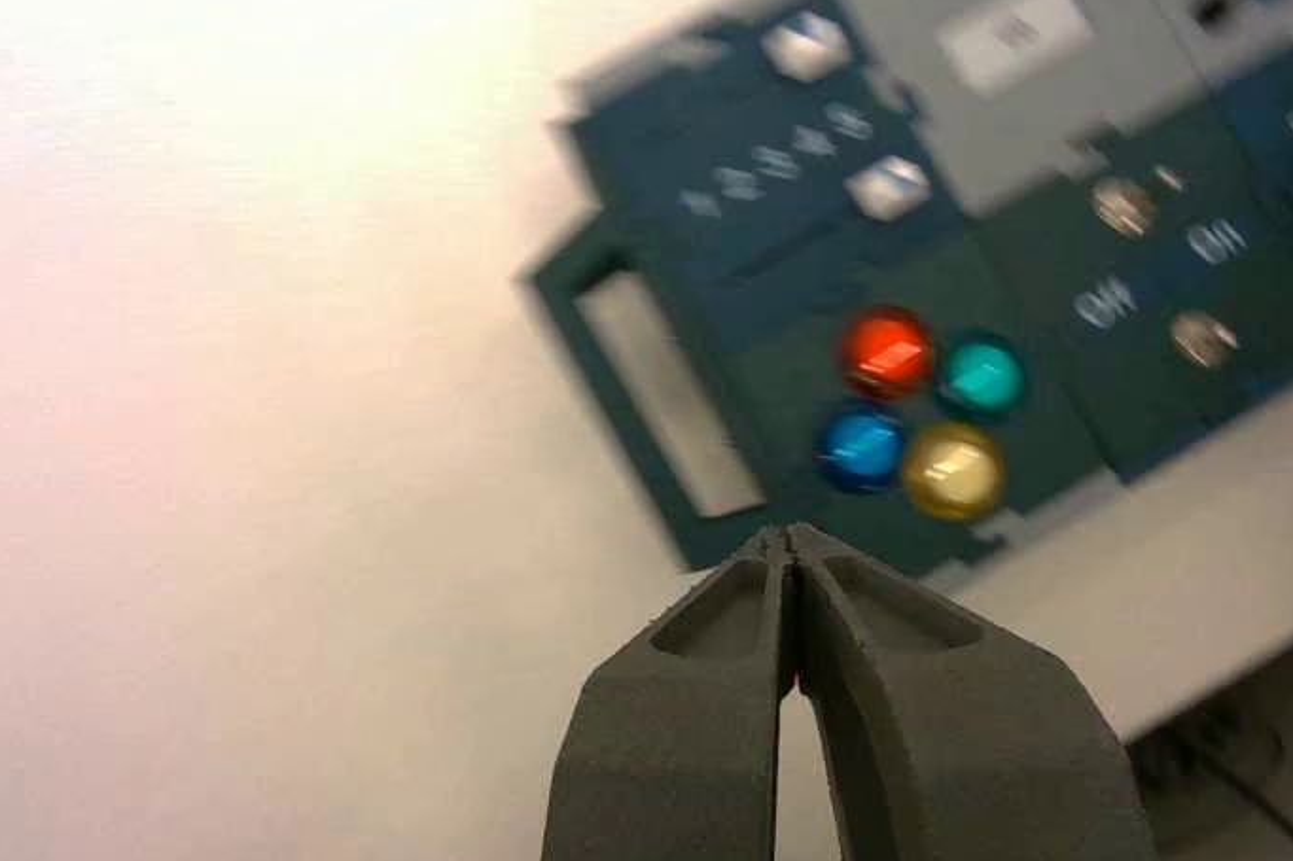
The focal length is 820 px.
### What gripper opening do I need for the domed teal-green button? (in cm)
2.7

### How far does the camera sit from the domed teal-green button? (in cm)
27.4

